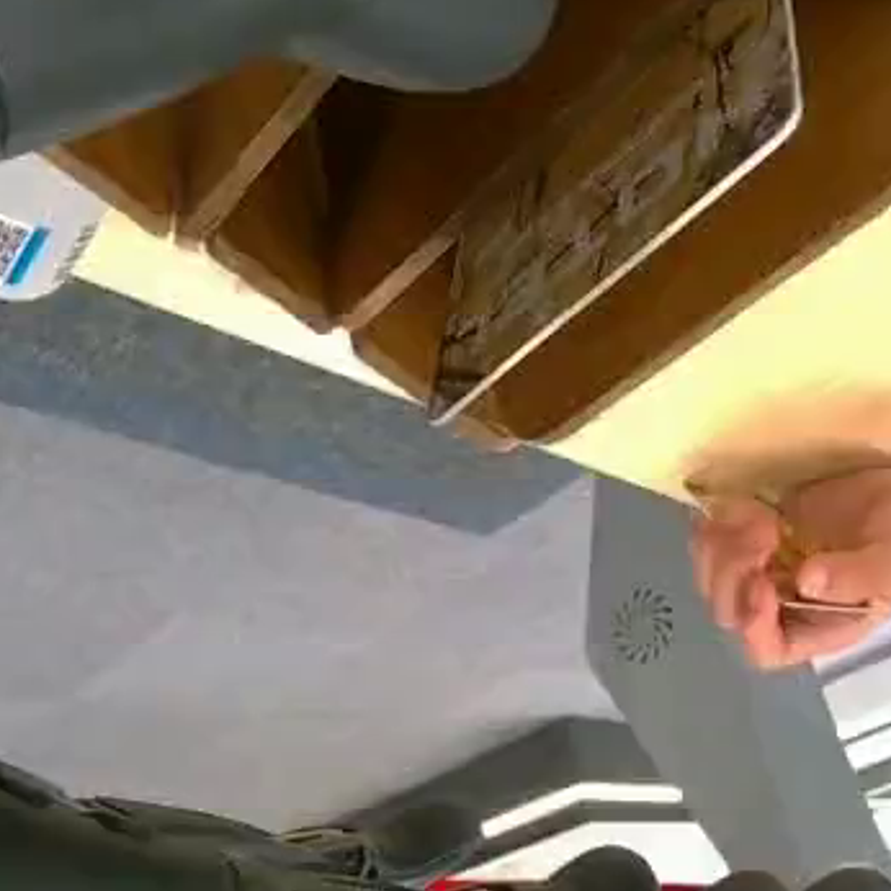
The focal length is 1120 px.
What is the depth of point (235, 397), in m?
1.649
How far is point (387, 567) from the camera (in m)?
2.266
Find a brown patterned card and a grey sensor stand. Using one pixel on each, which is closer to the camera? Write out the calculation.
Brown patterned card: pixel (632, 163), depth ≈ 12.0 cm
Grey sensor stand: pixel (696, 681), depth ≈ 129.1 cm
Comparison: 12.0 < 129.1
Closer to the camera: brown patterned card
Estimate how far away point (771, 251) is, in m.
0.144
